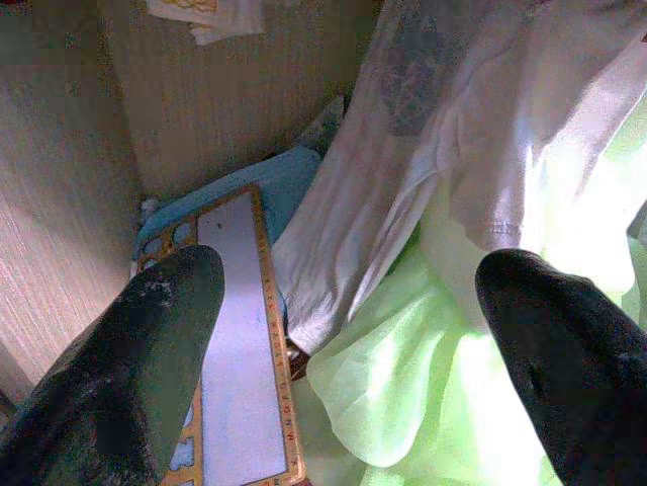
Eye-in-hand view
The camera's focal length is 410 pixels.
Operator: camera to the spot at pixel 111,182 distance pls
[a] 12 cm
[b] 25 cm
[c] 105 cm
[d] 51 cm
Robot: [d] 51 cm
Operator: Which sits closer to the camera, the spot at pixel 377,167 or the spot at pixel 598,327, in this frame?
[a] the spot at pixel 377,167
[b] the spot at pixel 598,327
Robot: [b] the spot at pixel 598,327
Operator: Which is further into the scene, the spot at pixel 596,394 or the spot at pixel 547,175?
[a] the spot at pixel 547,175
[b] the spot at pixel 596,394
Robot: [a] the spot at pixel 547,175
